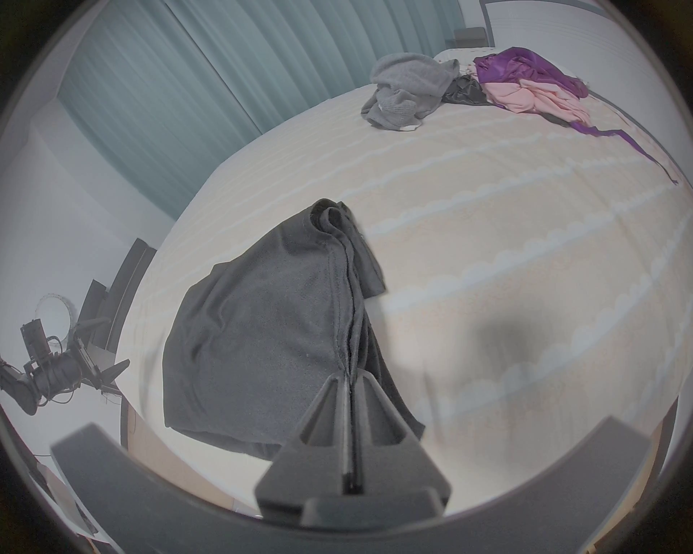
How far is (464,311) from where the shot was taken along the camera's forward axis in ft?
0.364

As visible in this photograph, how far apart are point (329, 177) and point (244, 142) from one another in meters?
1.567

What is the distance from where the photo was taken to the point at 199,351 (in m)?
0.168

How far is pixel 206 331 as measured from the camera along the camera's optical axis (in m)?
0.172

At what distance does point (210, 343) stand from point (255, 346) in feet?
0.241

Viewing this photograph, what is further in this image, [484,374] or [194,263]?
[194,263]

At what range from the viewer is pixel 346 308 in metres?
0.121

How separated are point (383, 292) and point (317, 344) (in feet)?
0.203

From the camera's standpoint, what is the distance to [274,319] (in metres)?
0.147

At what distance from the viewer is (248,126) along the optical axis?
1101 millimetres

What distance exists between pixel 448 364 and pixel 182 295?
416 millimetres

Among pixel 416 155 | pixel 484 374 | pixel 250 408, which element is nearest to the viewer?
pixel 484 374

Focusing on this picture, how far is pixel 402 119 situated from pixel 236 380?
0.407 metres

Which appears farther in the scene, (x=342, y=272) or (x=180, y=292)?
(x=180, y=292)

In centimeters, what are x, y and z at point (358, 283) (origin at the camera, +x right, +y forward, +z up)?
(0.8, 13.2, -0.4)

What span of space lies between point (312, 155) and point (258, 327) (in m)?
0.350

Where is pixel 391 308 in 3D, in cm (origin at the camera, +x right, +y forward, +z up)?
(3.2, 13.3, -2.2)

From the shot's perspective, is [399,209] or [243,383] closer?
[243,383]

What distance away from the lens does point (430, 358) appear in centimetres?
10.6

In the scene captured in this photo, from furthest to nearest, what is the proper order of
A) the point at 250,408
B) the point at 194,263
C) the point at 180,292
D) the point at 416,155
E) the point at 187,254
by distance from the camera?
the point at 187,254
the point at 194,263
the point at 180,292
the point at 416,155
the point at 250,408

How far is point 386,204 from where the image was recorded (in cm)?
18.6

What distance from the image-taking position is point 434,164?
7.46 inches

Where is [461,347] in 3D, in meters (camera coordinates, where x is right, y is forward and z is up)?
(0.072, 0.102, -0.044)
